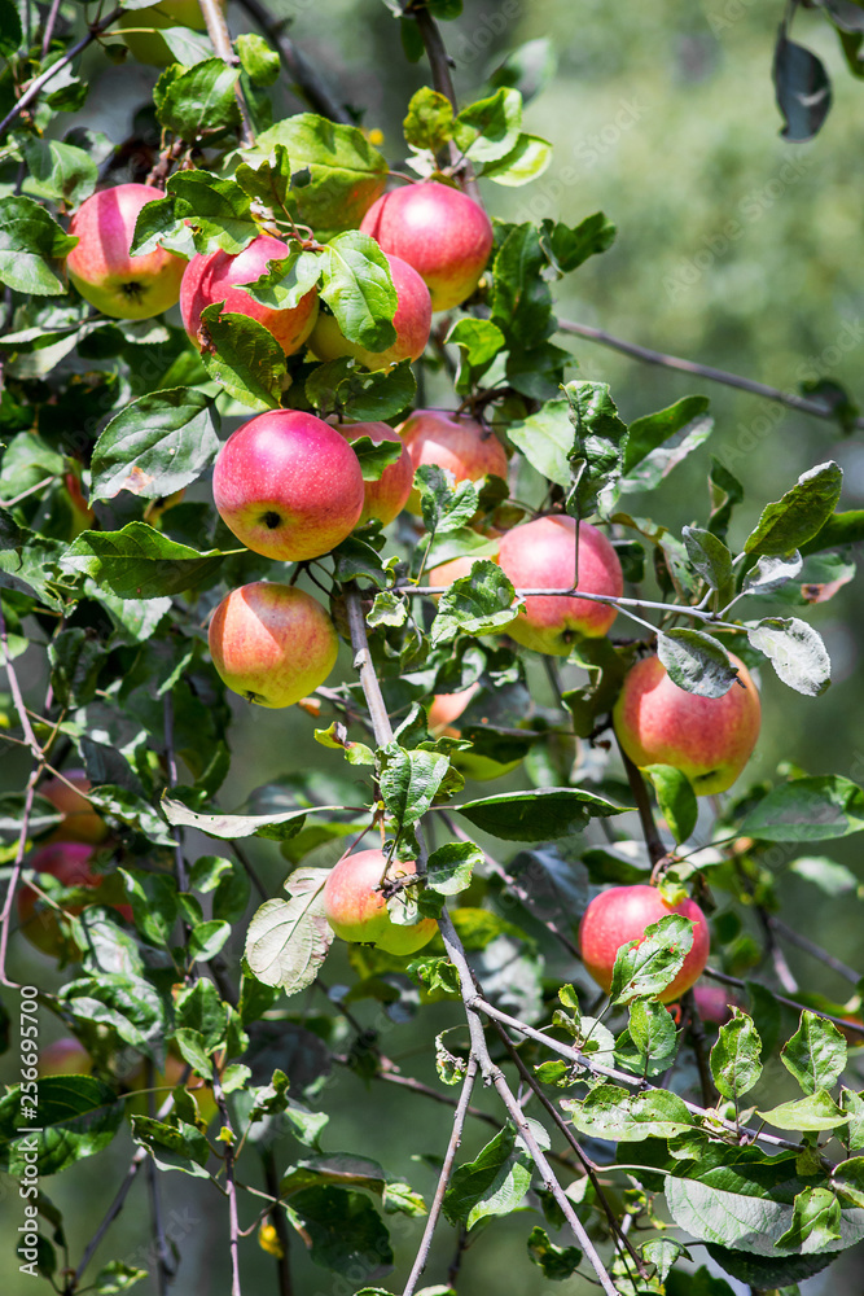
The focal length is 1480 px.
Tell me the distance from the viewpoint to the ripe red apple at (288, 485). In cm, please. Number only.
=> 66.2
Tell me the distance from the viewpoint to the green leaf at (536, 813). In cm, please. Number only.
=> 66.7
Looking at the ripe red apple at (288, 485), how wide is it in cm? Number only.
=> 6.7
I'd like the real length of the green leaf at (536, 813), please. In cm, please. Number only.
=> 7.7
